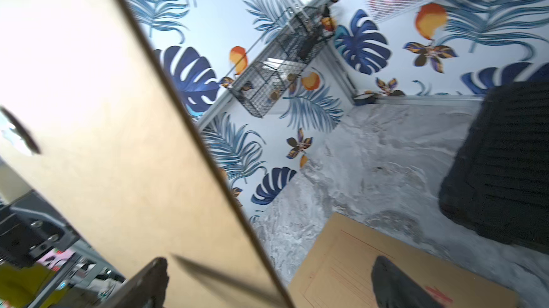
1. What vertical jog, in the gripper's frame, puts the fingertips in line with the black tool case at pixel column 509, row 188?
0.095 m down
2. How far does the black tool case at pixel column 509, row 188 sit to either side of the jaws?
0.346 m right
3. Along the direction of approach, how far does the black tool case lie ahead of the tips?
0.190 m
